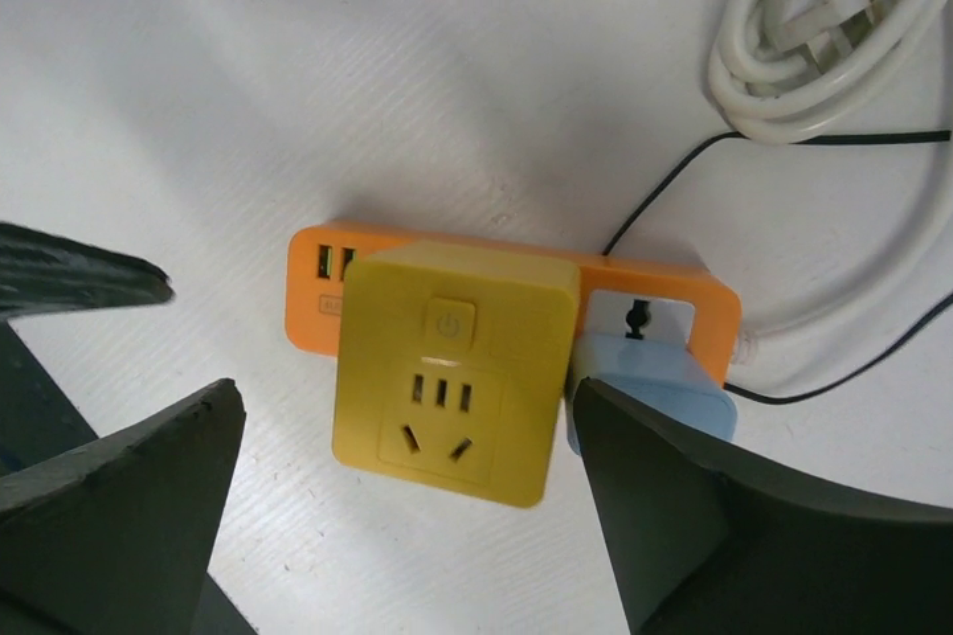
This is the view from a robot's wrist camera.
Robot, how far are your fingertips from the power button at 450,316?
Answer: 0.9 inches
